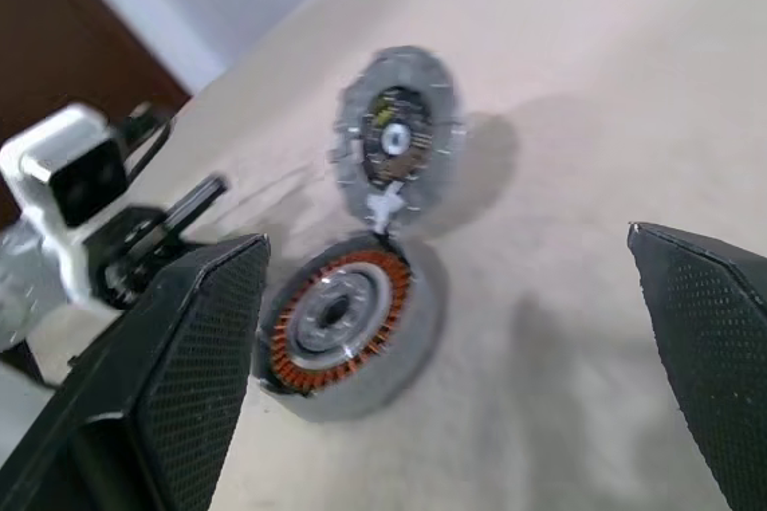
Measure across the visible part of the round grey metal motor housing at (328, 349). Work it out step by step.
Real size ~ 8.6 cm
Edges: (275, 397), (423, 265)
Size in the image = sqrt((423 - 275)**2 + (397 - 265)**2) = 198 px
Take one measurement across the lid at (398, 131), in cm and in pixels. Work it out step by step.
Real size ~ 9.2 cm
Edges: (373, 230), (420, 48)
Size in the image = sqrt((420 - 373)**2 + (230 - 48)**2) = 188 px
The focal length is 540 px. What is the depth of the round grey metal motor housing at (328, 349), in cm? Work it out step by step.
Distance from the camera = focal length * real size / size in the image = 540 * 8.6 / 198 = 23.5 cm
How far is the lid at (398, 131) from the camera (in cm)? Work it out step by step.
Distance from the camera = focal length * real size / size in the image = 540 * 9.2 / 188 = 26.4 cm
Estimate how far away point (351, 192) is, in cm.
28.7
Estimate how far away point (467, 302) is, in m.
0.24
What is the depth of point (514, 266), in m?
0.24
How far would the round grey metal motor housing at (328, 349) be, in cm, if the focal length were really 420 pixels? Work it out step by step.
Distance from the camera = focal length * real size / size in the image = 420 * 8.6 / 198 = 18.2 cm
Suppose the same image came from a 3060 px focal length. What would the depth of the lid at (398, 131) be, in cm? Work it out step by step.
Distance from the camera = focal length * real size / size in the image = 3060 * 9.2 / 188 = 149.7 cm
